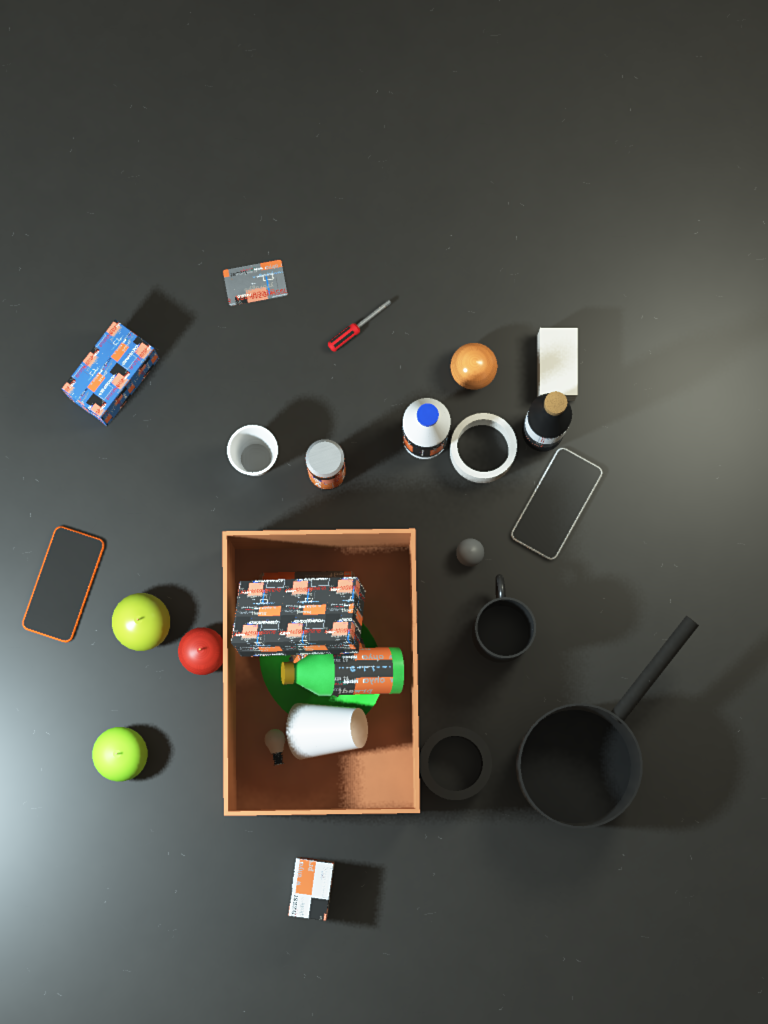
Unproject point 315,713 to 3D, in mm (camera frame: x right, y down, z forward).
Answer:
(-94, 277, 2918)

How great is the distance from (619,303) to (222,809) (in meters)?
0.923

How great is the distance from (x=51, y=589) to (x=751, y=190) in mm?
1167

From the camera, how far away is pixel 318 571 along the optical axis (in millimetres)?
2995

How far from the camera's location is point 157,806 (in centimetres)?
298.8

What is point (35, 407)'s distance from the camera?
10.043ft

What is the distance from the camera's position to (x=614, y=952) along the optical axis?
296.4 cm

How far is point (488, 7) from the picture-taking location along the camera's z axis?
3.140 metres

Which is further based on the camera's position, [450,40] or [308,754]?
[450,40]

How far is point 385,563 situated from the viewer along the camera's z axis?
3.030m

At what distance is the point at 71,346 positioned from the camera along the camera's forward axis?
3073mm

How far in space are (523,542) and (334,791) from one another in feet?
1.452

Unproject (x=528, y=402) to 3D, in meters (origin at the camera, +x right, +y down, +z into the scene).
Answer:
(0.208, -0.158, 3.064)

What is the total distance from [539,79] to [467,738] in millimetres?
973

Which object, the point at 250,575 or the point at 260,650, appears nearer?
the point at 260,650

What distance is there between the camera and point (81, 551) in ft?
9.929

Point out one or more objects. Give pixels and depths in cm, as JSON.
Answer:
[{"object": "cup", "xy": [252, 450], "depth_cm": 305.0}, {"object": "phone", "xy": [63, 584], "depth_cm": 302.0}]
